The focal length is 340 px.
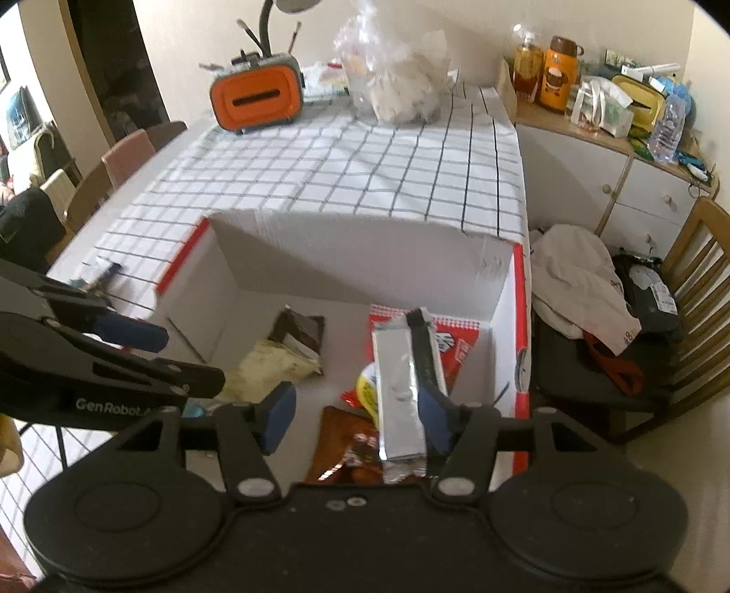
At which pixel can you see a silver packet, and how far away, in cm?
(397, 392), 21.6 cm

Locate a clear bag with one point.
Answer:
[392, 77]

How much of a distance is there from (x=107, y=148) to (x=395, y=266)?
2.435 m

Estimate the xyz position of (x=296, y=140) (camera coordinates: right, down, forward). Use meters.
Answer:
(-0.119, -0.325, 0.585)

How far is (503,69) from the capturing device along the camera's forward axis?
63.1 cm

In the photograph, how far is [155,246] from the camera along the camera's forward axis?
0.441 m

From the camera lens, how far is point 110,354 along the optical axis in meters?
0.103

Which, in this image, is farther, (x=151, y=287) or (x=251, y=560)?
(x=151, y=287)

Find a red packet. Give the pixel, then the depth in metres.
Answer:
(456, 346), 0.271 metres

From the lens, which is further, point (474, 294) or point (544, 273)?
point (544, 273)

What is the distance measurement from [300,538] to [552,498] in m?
0.045

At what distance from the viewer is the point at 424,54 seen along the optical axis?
48.9 cm

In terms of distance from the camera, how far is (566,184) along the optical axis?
0.635 m

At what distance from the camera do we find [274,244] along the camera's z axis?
12.00 inches

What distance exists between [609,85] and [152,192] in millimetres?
1009

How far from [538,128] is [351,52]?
0.403 meters

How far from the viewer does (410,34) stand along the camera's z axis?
0.475m

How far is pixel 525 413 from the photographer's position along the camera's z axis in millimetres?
161

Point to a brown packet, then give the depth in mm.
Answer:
(351, 451), 218 mm

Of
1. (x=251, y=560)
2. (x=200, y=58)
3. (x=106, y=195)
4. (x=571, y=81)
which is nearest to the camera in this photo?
(x=251, y=560)

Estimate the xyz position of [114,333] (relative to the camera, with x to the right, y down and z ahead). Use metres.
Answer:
(-0.150, 0.014, 0.169)
